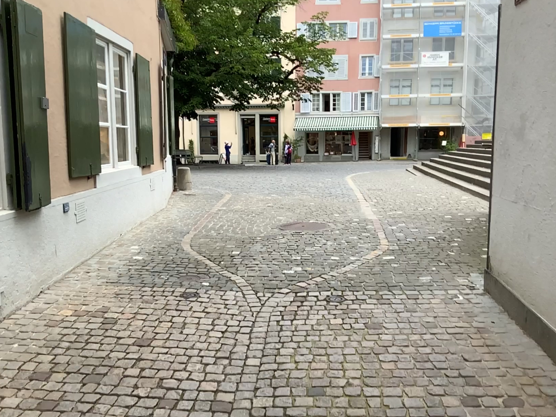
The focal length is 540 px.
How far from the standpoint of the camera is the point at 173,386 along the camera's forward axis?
2967 mm

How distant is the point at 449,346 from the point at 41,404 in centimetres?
239

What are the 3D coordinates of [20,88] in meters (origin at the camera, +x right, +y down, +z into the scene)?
(-1.83, -0.85, 3.83)

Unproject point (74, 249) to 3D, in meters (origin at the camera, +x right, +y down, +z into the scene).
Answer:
(-1.83, 0.37, 4.85)

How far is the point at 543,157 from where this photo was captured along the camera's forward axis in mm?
3357

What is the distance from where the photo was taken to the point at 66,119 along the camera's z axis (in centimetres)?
487

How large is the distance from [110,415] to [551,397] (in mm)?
2217

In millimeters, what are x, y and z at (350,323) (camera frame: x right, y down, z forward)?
(518, 827, 3923)

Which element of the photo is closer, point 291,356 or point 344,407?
point 344,407

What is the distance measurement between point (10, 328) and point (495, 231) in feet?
11.6

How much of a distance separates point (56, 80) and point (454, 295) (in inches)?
149

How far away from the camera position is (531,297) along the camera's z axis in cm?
350

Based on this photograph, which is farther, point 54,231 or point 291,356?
point 54,231

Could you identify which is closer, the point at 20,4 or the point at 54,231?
the point at 20,4

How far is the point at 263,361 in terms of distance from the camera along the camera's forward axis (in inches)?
131

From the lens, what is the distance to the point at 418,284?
4.78 meters

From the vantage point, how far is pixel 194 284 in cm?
482

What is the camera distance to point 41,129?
4.11 meters

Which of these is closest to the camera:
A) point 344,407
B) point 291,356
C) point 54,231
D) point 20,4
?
point 344,407

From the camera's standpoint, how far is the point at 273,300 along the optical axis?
448cm

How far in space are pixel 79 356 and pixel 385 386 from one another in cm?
183

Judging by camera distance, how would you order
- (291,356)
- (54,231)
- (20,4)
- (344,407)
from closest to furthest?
(344,407) < (291,356) < (20,4) < (54,231)

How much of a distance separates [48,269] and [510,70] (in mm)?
3814
